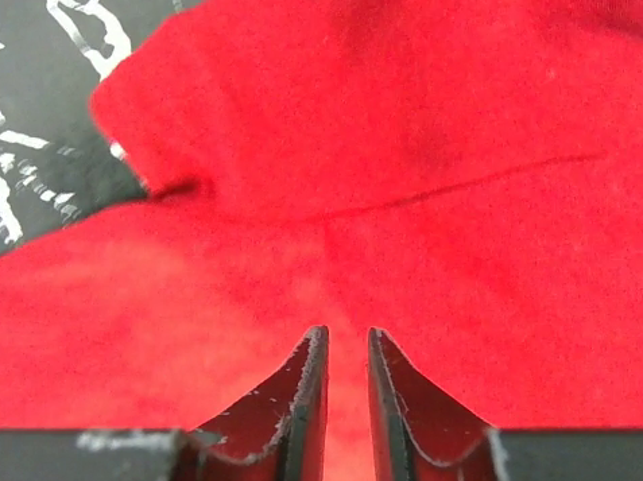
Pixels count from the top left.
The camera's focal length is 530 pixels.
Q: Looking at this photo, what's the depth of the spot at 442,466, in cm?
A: 4.2cm
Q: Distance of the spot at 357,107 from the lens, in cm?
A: 18.6cm
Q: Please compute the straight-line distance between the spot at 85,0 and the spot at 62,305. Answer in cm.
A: 12.1cm
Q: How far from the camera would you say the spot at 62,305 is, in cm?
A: 23.1cm
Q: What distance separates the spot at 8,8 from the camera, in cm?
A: 19.9cm
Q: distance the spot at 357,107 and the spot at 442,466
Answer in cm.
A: 15.8cm
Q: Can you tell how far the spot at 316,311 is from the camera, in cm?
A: 21.2cm
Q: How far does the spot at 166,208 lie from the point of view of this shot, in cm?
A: 20.8cm
